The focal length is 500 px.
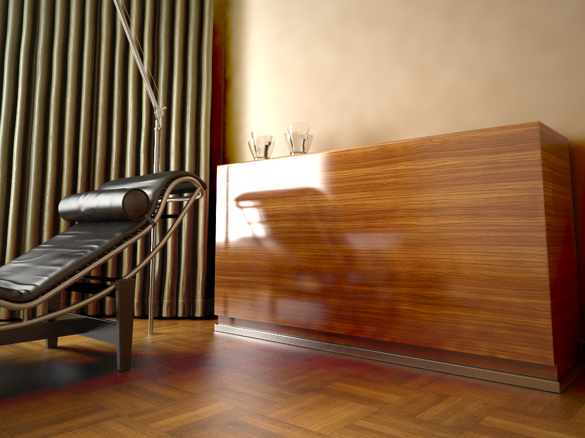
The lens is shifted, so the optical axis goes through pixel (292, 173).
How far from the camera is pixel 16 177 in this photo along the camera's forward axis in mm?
3088

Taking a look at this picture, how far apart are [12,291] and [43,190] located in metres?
1.65

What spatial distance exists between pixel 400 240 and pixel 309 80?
132 cm

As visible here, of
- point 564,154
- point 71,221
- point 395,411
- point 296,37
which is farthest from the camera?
point 296,37

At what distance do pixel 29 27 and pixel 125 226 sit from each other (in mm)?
1924

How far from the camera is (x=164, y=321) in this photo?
3.02 m

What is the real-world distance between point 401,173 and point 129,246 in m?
1.90

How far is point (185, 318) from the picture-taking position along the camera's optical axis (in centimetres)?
312

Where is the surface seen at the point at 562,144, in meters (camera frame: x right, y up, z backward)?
(1.05, 0.11, -1.96)

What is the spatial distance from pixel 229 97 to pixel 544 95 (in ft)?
6.60

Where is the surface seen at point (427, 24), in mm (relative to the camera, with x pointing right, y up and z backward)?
(679, 752, -2535)

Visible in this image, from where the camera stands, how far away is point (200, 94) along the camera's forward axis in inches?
133

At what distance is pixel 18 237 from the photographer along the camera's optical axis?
308 cm

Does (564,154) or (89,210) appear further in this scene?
(89,210)

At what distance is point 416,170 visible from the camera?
6.62 ft

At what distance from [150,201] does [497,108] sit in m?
1.58

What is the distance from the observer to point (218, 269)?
2.73 meters

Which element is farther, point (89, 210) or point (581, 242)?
point (89, 210)

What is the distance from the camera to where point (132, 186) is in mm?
2272

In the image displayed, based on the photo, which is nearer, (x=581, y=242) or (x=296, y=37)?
(x=581, y=242)

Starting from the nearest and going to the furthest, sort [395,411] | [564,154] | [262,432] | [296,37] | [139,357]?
1. [262,432]
2. [395,411]
3. [564,154]
4. [139,357]
5. [296,37]

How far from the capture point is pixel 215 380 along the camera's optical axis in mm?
1779

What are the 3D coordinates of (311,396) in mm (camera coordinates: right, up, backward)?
(60, -706, -1595)
